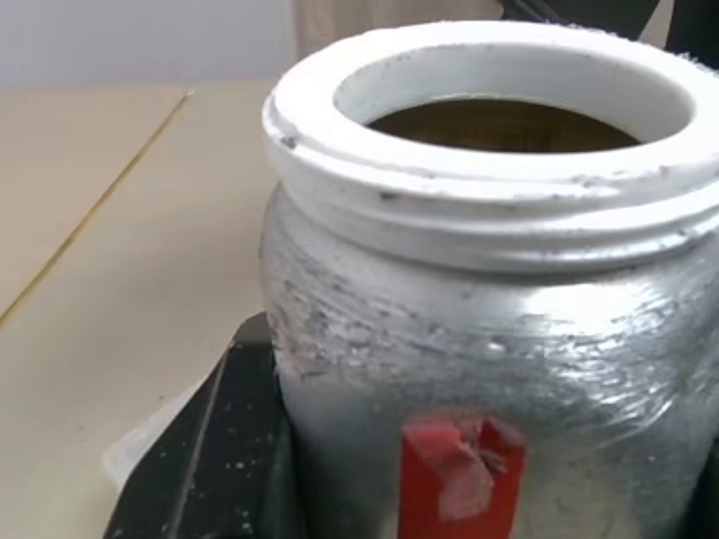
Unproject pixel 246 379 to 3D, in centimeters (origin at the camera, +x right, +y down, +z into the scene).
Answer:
(-1.1, 1.1, 7.4)

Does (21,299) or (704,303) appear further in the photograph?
(21,299)

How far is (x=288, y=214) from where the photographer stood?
0.202 feet

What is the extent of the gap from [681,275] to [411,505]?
0.092 ft

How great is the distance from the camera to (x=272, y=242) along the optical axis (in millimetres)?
64

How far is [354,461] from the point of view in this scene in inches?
2.50

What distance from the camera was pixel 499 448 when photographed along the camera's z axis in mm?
57

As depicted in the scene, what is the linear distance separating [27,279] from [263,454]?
1.295 feet

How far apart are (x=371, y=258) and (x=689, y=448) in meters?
0.032

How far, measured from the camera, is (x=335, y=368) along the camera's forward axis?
0.061 meters

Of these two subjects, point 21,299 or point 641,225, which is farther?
point 21,299

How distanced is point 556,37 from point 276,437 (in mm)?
45

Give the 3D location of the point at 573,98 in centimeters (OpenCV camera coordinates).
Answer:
(2.1, -1.6, 7.1)

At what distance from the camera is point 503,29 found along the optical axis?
7.2 centimetres

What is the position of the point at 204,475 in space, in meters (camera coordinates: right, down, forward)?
(-0.013, 0.017, 0.063)

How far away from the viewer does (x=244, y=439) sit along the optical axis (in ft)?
0.219

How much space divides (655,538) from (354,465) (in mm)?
28

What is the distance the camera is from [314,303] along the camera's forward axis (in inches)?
2.38

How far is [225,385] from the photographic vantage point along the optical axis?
0.239 ft

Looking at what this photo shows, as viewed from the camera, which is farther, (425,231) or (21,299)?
(21,299)

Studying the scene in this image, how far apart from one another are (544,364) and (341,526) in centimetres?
2.7
